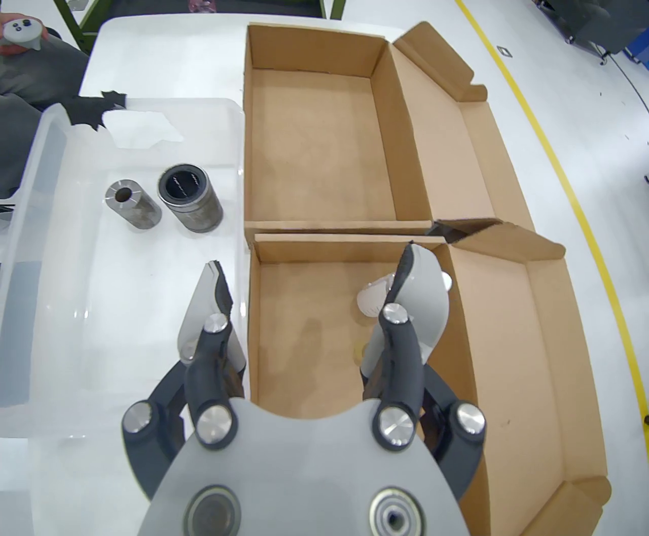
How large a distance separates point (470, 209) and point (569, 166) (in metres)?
1.845

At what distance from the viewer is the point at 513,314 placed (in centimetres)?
30.3

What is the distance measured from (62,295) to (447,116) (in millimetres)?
597

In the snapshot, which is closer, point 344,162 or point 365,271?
point 365,271

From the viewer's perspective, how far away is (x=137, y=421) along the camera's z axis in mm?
67

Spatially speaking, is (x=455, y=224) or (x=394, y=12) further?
(x=394, y=12)

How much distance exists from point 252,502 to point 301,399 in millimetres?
243

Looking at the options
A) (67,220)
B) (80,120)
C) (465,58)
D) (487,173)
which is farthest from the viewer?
(465,58)

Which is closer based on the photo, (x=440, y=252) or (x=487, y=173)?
(x=440, y=252)

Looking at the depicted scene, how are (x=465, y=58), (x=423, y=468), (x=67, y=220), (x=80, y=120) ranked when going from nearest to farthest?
(x=423, y=468)
(x=80, y=120)
(x=67, y=220)
(x=465, y=58)

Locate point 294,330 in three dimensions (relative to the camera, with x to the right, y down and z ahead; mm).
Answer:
(-27, 84, 284)

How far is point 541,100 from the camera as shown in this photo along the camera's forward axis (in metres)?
1.577

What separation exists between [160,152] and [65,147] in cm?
9.4

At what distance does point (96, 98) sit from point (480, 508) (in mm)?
552

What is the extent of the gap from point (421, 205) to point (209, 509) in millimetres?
312

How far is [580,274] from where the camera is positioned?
118.0 centimetres

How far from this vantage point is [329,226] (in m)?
0.256

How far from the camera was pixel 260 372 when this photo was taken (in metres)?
0.266

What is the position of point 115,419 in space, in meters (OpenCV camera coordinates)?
(-0.211, 0.167, 0.239)

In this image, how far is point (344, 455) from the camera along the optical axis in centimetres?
5.3

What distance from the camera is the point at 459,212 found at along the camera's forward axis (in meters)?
0.313

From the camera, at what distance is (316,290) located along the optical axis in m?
0.301

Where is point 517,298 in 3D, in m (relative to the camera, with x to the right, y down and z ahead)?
(0.277, 0.054, 0.321)
